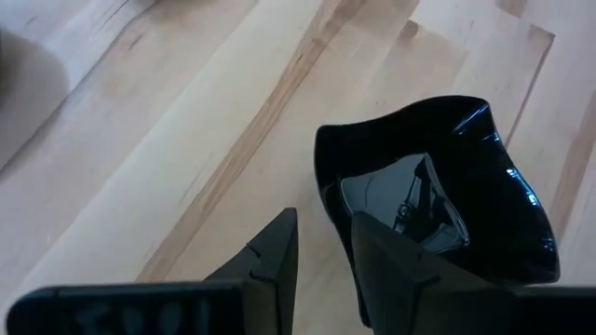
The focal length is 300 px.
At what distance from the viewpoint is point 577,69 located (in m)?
0.189

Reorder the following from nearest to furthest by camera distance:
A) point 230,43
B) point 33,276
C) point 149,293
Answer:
1. point 149,293
2. point 33,276
3. point 230,43

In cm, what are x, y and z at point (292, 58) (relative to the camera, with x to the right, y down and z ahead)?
(-0.5, -6.8, 18.2)

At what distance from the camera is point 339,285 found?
147 mm

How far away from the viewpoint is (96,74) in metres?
0.174

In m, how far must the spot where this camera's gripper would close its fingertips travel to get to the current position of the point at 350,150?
0.045

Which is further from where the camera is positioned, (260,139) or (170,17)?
(170,17)

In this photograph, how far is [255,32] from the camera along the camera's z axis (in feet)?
0.614

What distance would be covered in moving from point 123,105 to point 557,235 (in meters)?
0.247

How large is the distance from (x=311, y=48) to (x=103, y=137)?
0.424ft

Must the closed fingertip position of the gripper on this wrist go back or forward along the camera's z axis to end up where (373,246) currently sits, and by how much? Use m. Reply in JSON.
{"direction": "back", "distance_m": 0.027}

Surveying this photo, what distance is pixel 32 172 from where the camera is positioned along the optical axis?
0.513ft

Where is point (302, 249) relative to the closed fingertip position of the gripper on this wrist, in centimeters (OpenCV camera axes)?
(-0.9, 2.1, 4.1)

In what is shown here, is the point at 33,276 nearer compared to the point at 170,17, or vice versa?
the point at 33,276

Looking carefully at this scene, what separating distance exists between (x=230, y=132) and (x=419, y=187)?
0.105m

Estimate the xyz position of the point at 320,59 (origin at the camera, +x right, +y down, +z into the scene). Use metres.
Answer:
(0.012, -0.068, 0.183)

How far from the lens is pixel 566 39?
195 mm

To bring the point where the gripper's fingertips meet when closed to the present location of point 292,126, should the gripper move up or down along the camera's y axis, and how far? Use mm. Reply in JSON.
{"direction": "up", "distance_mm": 44}

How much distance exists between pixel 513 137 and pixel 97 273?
0.234 metres

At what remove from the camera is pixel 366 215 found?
101mm

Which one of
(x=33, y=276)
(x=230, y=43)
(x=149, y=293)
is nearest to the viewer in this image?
(x=149, y=293)

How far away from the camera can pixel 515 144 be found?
172mm

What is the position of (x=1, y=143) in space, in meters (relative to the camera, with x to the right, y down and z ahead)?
(-0.160, -0.014, 0.160)

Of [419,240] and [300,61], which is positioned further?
[300,61]

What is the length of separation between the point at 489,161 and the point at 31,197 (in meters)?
0.226

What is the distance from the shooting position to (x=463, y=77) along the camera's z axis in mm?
184

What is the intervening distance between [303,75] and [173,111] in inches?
3.04
